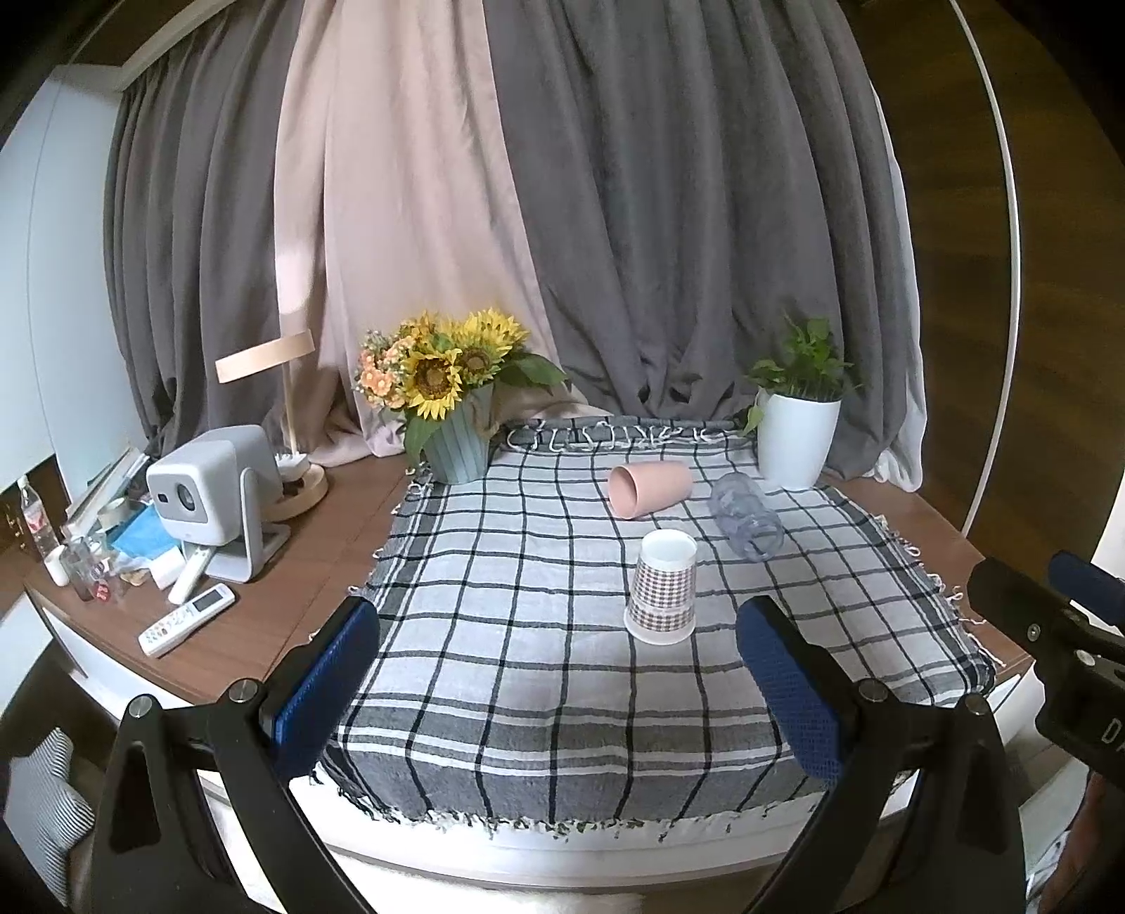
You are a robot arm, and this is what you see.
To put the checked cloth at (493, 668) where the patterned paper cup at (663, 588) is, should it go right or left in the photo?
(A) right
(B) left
A
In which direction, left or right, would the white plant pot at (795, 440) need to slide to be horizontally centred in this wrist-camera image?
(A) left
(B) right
A
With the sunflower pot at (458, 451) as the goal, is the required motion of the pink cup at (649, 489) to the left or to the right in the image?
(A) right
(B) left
B
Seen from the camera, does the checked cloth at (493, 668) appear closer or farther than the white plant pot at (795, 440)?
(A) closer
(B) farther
A
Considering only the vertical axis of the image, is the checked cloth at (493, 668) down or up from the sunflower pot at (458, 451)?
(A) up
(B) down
B
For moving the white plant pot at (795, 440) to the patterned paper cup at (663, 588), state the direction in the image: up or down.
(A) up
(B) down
B
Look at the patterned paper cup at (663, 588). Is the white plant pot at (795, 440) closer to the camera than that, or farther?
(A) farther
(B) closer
A
